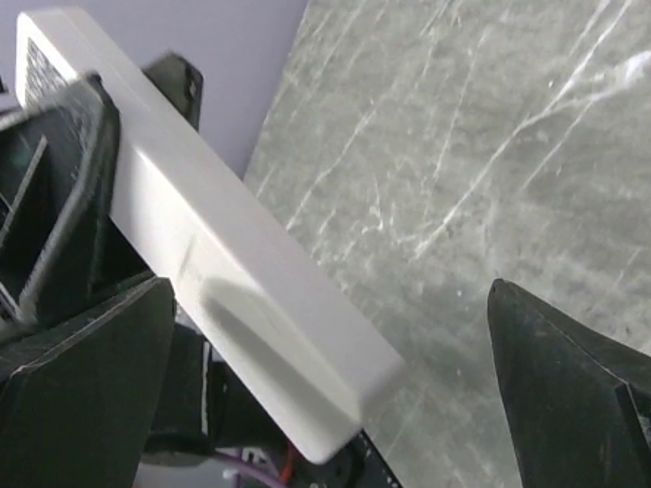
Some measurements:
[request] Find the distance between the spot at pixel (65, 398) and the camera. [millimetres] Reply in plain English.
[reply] The distance from the camera to the spot at pixel (65, 398) is 96 millimetres.
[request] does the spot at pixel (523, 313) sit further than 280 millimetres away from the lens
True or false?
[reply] false
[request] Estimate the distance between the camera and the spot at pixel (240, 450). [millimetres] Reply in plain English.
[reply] The spot at pixel (240, 450) appears at a camera distance of 443 millimetres.
